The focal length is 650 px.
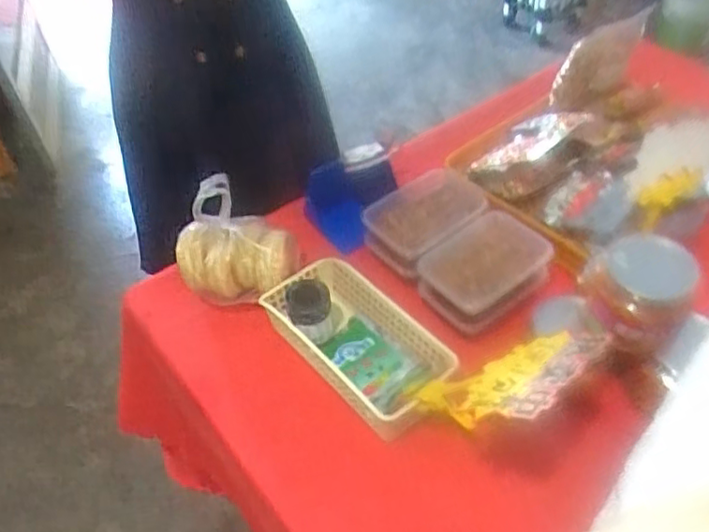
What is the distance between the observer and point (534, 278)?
0.858 m

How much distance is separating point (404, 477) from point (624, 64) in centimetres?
81.1

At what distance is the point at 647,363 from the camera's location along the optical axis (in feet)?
2.544

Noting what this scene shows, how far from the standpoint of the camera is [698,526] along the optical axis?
1.463 feet

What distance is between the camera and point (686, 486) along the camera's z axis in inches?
18.13

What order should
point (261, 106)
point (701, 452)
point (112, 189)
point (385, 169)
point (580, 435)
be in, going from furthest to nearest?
1. point (112, 189)
2. point (385, 169)
3. point (261, 106)
4. point (580, 435)
5. point (701, 452)

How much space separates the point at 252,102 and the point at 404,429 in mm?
452

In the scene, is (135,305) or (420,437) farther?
(135,305)

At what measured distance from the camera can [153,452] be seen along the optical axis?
1569 mm

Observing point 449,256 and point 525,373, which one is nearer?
point 525,373

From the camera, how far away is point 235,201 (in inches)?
45.73

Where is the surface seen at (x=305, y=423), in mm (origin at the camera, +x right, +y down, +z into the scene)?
(-61, 198, 821)

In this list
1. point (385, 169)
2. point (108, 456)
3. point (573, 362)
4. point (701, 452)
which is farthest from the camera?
point (108, 456)

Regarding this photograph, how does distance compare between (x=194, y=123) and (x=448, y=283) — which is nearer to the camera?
(x=448, y=283)

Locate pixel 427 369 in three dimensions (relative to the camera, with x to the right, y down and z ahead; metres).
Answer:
(0.089, 0.126, 0.792)

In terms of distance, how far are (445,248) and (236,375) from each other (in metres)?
0.340

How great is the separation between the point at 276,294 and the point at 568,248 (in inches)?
16.64

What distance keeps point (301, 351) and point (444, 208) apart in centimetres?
29.4

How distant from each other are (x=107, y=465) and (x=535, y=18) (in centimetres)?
224.0

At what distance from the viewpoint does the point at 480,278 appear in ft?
2.838

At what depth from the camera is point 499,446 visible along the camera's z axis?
0.765 metres

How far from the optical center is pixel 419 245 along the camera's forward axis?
0.907m

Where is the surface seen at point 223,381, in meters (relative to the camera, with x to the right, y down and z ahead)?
(-0.183, 0.162, 0.917)
